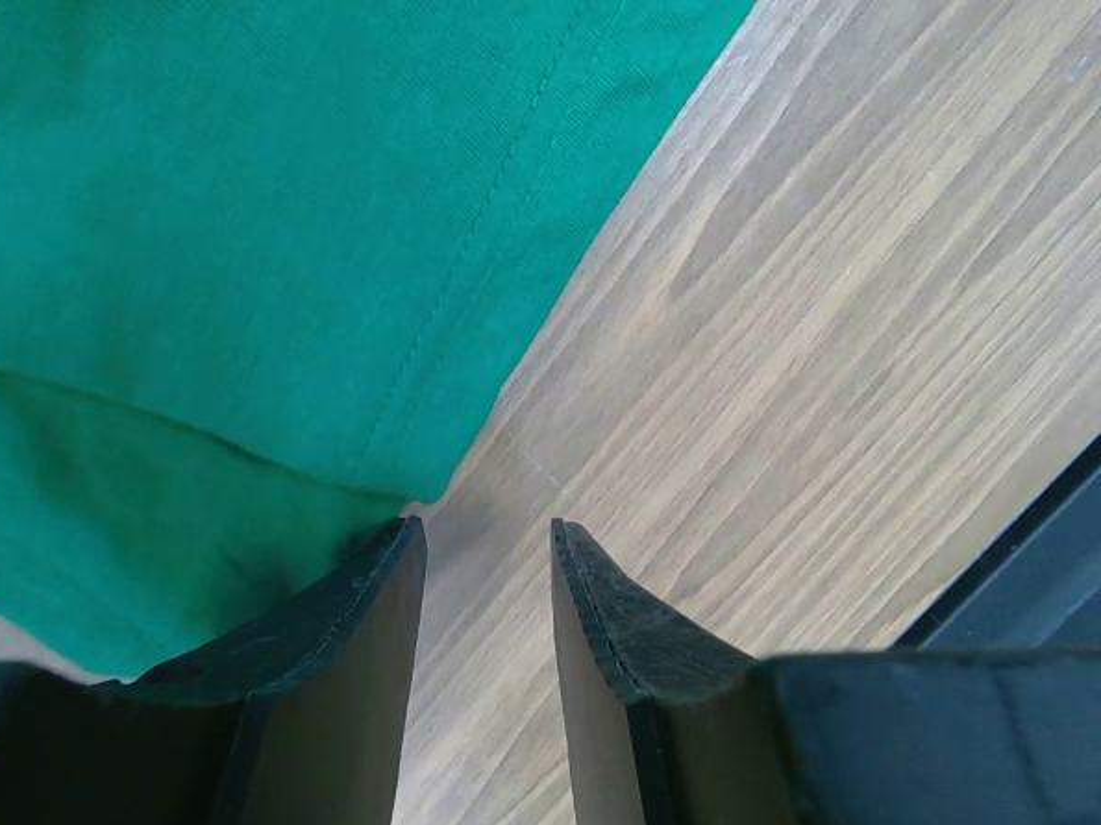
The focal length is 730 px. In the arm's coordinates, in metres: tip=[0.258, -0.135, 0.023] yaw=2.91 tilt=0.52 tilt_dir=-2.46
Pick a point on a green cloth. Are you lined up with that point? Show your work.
Green cloth: at (247, 248)
Going straight down, the gripper lands at: (467, 501)
Gap right in the image ~ -0.036 m
Gap up in the image ~ 0.062 m
Image right, in the arm's axes = (cos(yaw), sin(yaw)) = (cos(2.91), sin(2.91)) = (-0.973, 0.230)
Image up, in the arm's axes = (-sin(yaw), cos(yaw)) = (-0.230, -0.973)
Move = gap right * image right + gap up * image up = -0.036 * (-0.973, 0.230) + 0.062 * (-0.230, -0.973) = (0.021, -0.069) m
Goal = tip + move = (0.258, -0.135) + (0.021, -0.069) = (0.279, -0.204) m
Length of the move = sqrt(0.021**2 + (-0.069)**2) = 0.072 m
Lined up (within 0.02 m)? 0.072 >= 0.02, so no
